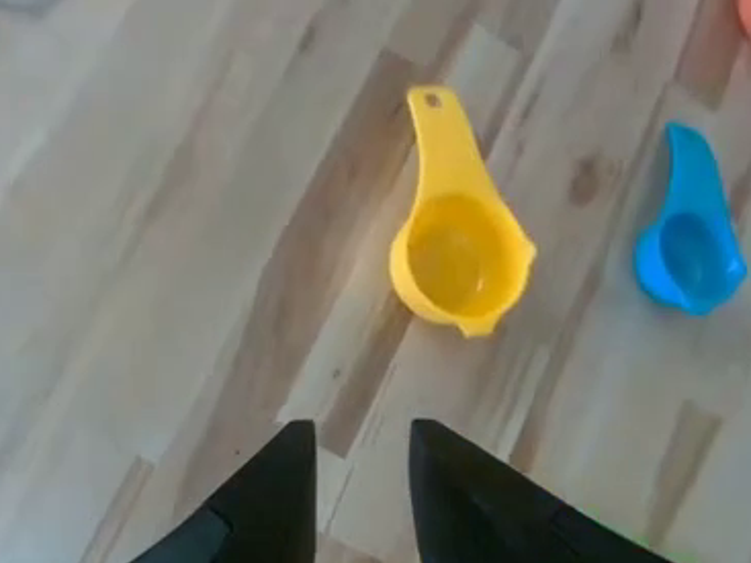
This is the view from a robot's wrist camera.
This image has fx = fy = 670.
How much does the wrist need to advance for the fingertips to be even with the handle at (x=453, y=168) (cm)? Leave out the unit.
26.9
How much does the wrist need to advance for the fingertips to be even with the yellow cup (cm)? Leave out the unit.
28.6
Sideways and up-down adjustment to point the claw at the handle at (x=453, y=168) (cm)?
right: 6.6, up: 1.9
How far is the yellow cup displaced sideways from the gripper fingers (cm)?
right: 7.8
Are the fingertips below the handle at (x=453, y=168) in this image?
yes
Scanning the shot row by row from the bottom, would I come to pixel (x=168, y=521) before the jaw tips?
yes
